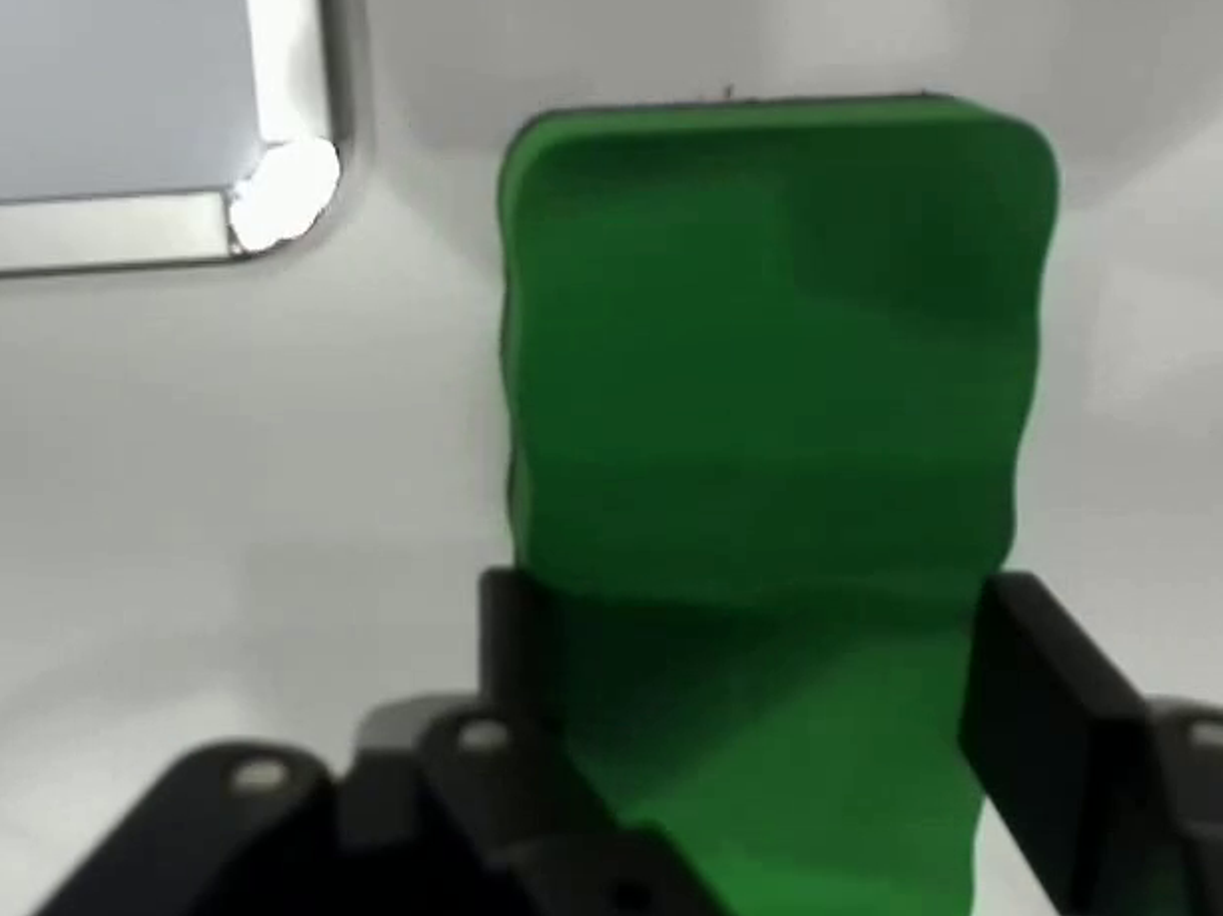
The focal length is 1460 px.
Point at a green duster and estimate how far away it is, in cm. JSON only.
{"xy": [775, 356], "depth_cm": 15.4}
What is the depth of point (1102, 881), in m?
0.133
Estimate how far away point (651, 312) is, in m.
0.152
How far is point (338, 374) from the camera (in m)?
0.259
